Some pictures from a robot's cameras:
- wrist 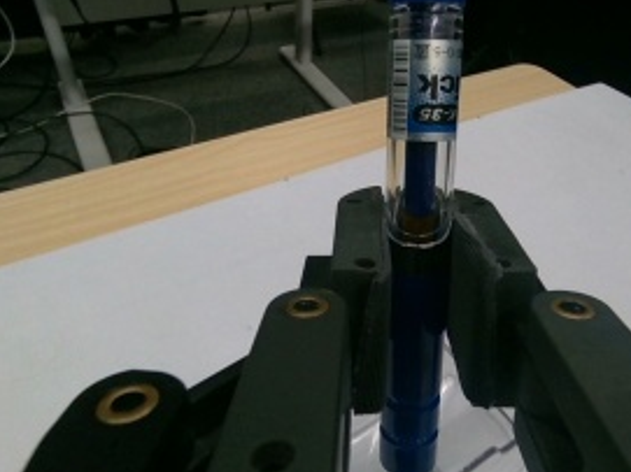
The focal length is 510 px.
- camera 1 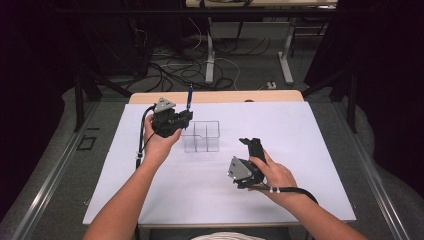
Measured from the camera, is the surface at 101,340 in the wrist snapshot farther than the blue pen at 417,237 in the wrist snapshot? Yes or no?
Yes
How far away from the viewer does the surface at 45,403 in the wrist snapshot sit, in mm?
258mm
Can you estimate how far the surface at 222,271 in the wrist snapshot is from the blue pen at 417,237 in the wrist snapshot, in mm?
239mm
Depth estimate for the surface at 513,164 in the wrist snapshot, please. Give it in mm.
418mm
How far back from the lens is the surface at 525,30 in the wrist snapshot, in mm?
1187mm
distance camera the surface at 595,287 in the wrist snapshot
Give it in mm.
322mm
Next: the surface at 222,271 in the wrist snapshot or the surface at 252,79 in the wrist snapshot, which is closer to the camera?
The surface at 222,271 in the wrist snapshot
